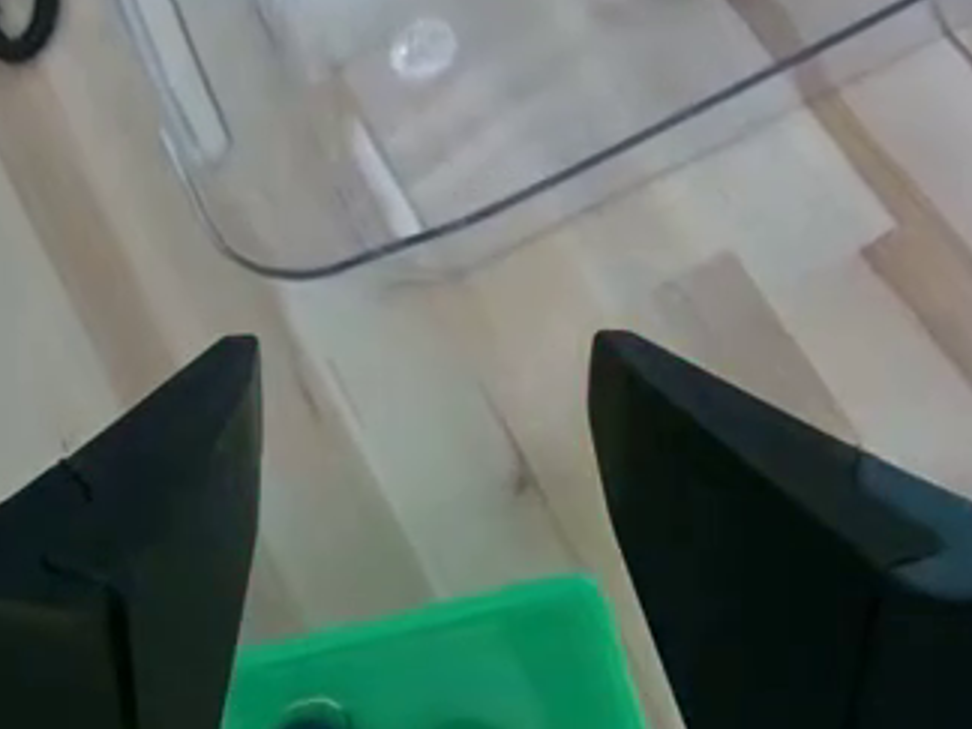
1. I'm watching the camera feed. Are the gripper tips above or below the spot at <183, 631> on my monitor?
above
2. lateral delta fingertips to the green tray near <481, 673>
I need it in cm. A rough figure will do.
right 3
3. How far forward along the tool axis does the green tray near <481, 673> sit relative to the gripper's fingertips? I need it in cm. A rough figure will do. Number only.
13
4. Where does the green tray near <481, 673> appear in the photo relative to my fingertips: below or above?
below
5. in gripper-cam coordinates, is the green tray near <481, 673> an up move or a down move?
down
